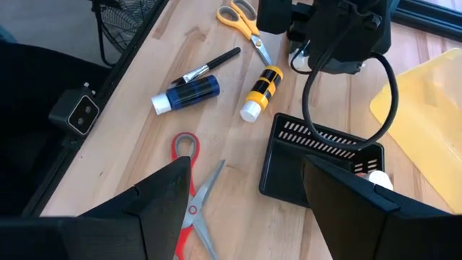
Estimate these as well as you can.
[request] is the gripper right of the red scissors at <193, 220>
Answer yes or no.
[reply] yes
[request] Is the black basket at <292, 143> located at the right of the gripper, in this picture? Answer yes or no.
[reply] yes
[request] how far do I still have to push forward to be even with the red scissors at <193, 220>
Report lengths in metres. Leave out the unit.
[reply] 0.137
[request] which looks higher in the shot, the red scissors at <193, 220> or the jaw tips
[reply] the jaw tips
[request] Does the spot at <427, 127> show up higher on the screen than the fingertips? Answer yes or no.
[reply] yes
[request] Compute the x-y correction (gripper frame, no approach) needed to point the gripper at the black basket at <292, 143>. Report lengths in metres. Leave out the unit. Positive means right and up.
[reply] (0.084, -0.088)
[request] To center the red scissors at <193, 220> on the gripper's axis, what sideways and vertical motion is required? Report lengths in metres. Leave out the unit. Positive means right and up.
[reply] (-0.056, -0.153)
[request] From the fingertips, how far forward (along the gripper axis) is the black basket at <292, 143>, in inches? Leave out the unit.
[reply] 8.9
